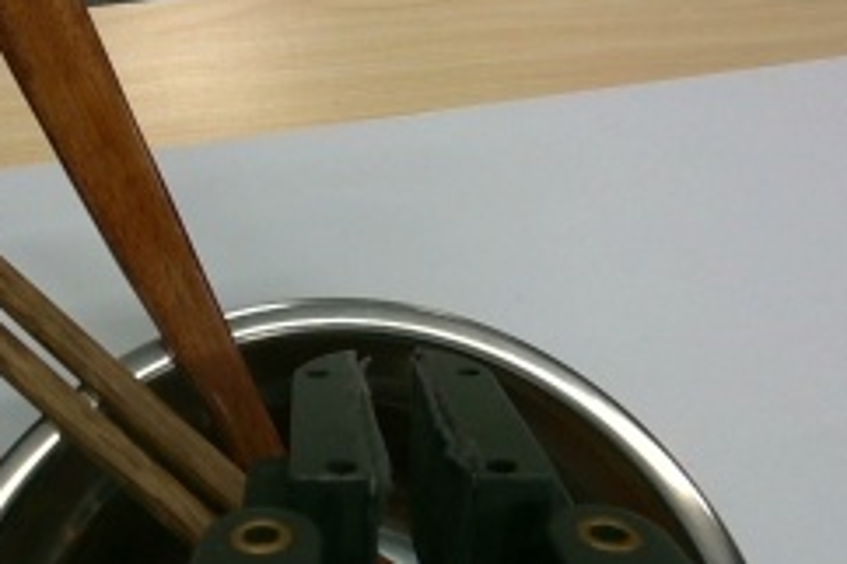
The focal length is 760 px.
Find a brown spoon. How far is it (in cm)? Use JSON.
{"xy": [40, 19], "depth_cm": 12.8}
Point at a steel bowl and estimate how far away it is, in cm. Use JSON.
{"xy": [61, 562], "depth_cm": 12.2}
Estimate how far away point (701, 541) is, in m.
0.13
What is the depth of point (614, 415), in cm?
13.7
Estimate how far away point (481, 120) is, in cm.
23.7
